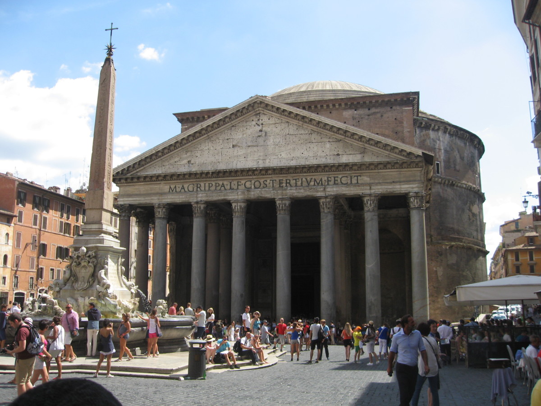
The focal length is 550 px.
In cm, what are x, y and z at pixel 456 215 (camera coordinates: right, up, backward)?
(1235, -85, -3638)

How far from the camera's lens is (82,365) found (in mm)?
9852

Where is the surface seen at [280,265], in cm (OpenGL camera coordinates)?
(43, -278, -2461)

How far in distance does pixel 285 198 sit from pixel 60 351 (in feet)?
57.4

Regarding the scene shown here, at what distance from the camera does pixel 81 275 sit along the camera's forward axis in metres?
10.3

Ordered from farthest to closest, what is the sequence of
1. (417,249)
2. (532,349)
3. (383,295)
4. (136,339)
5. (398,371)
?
(383,295)
(417,249)
(136,339)
(532,349)
(398,371)

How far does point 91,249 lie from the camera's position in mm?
10297

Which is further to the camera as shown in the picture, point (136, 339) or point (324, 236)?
point (324, 236)

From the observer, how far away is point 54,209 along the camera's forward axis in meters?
39.7

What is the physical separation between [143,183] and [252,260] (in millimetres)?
9059

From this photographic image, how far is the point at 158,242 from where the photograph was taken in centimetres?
2636

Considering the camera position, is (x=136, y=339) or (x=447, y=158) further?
(x=447, y=158)

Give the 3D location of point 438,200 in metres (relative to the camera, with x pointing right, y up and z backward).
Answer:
(10.98, 0.19, -35.91)

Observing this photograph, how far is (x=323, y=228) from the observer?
24.7 metres

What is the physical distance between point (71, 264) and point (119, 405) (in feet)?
31.1

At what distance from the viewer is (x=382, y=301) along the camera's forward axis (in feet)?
104

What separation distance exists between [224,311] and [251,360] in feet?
47.1

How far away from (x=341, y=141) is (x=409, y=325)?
61.8ft

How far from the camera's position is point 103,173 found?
34.5 ft

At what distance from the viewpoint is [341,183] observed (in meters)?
24.8

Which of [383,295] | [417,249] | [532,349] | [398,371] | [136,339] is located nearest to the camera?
[398,371]

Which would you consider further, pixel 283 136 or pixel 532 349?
pixel 283 136

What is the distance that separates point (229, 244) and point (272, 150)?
21.2 ft
